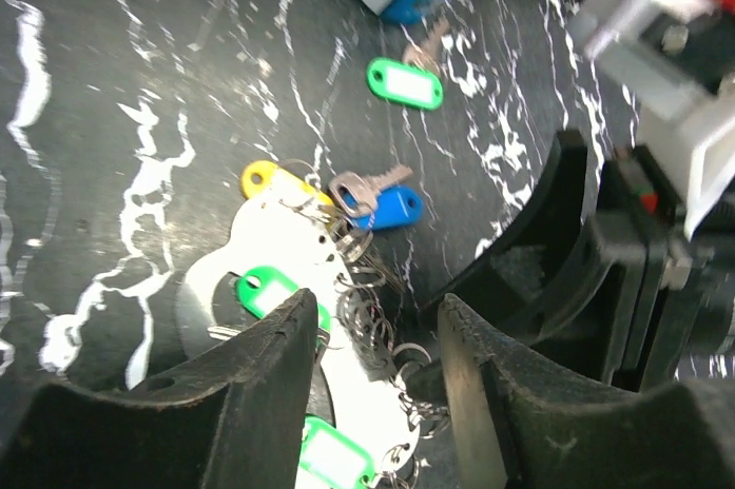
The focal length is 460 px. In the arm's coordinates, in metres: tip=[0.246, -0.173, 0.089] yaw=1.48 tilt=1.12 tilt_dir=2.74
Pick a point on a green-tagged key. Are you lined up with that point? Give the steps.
Green-tagged key: pixel (265, 288)
Going straight down, the gripper lands at: (291, 307)
Offset right in the image ≈ -0.015 m
Offset up in the image ≈ 0.009 m
Image right, in the arm's axes = (cos(yaw), sin(yaw)) = (cos(1.48), sin(1.48)) = (0.091, 0.996)
Image up, in the arm's axes = (-sin(yaw), cos(yaw)) = (-0.996, 0.091)
Move = offset right × image right + offset up × image up = -0.015 × (0.091, 0.996) + 0.009 × (-0.996, 0.091) = (-0.010, -0.014) m
Goal = tip + move = (0.246, -0.173) + (-0.010, -0.014) = (0.236, -0.187) m
Distance to move = √((-0.010)² + (-0.014)²) = 0.017 m
Lined up (within 0.02 m)? 0.017 < 0.02, so yes
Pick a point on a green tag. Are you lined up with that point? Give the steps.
Green tag: pixel (408, 85)
Going straight down, the gripper lands at: (291, 307)
Offset right in the image ≈ 0.063 m
Offset up in the image ≈ 0.126 m
Image right, in the arm's axes = (cos(yaw), sin(yaw)) = (cos(1.48), sin(1.48)) = (0.091, 0.996)
Image up, in the arm's axes = (-sin(yaw), cos(yaw)) = (-0.996, 0.091)
Move = offset right × image right + offset up × image up = 0.063 × (0.091, 0.996) + 0.126 × (-0.996, 0.091) = (-0.120, 0.074) m
Goal = tip + move = (0.246, -0.173) + (-0.120, 0.074) = (0.126, -0.099) m
Distance to move = √((-0.120)² + 0.074²) = 0.141 m
Lined up (within 0.02 m)? 0.141 ≥ 0.02, so no
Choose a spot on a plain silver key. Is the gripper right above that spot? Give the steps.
Plain silver key: pixel (420, 54)
Going straight down, the gripper lands at: (291, 307)
Offset right in the image ≈ 0.074 m
Offset up in the image ≈ 0.151 m
Image right, in the arm's axes = (cos(yaw), sin(yaw)) = (cos(1.48), sin(1.48)) = (0.091, 0.996)
Image up, in the arm's axes = (-sin(yaw), cos(yaw)) = (-0.996, 0.091)
Move = offset right × image right + offset up × image up = 0.074 × (0.091, 0.996) + 0.151 × (-0.996, 0.091) = (-0.144, 0.087) m
Goal = tip + move = (0.246, -0.173) + (-0.144, 0.087) = (0.102, -0.086) m
Distance to move = √((-0.144)² + 0.087²) = 0.168 m
Lined up (within 0.02 m)? 0.168 ≥ 0.02, so no
